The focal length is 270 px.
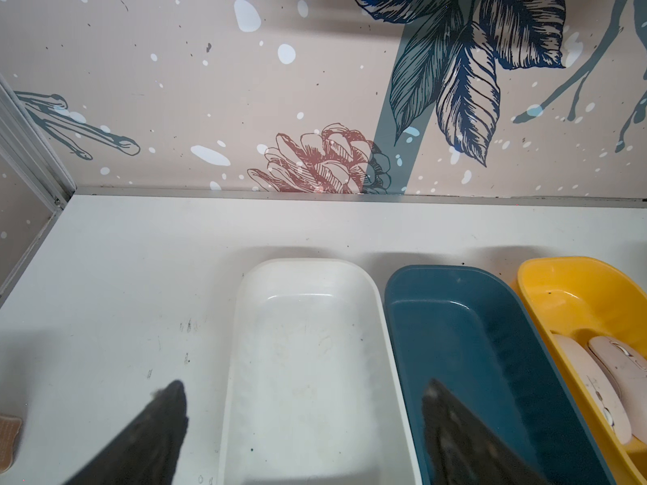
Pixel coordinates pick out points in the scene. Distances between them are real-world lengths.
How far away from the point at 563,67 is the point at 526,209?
224 millimetres

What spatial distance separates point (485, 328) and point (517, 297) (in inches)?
2.34

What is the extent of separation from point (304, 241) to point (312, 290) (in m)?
0.091

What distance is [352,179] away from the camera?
0.524 m

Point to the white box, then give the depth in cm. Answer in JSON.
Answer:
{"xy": [307, 318], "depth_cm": 35.7}

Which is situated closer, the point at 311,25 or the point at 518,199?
the point at 311,25

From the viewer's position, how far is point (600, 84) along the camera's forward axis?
44.7cm

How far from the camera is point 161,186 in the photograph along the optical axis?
1.589 ft

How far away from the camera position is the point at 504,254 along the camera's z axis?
0.473 m

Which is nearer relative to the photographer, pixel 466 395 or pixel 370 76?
pixel 466 395

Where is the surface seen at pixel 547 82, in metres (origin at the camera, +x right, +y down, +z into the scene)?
(0.336, -0.227, 0.436)

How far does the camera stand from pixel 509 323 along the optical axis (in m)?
0.351

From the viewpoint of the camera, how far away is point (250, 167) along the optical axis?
1.575ft

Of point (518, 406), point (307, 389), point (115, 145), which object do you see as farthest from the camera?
point (115, 145)

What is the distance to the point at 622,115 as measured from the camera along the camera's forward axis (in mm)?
492

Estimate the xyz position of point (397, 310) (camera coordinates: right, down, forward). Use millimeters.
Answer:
(97, 85, 378)

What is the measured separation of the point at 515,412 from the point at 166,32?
593mm

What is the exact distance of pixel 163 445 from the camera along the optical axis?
0.077 m
